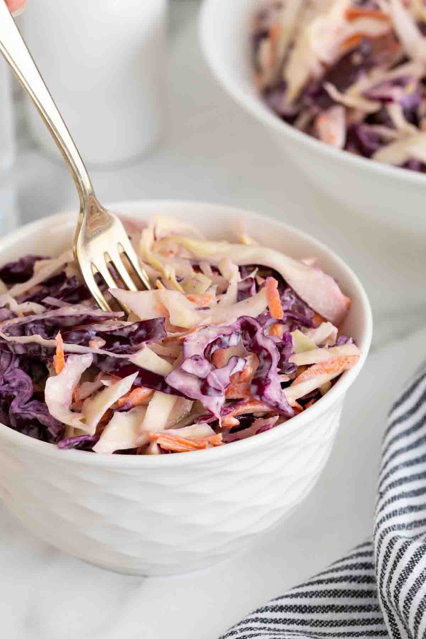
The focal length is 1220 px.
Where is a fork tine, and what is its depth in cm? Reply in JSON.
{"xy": [109, 279], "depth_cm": 43.7}
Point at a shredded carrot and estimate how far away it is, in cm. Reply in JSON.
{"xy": [183, 442], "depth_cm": 38.4}
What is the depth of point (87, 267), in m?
0.43
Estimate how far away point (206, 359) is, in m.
0.40
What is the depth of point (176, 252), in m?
0.46
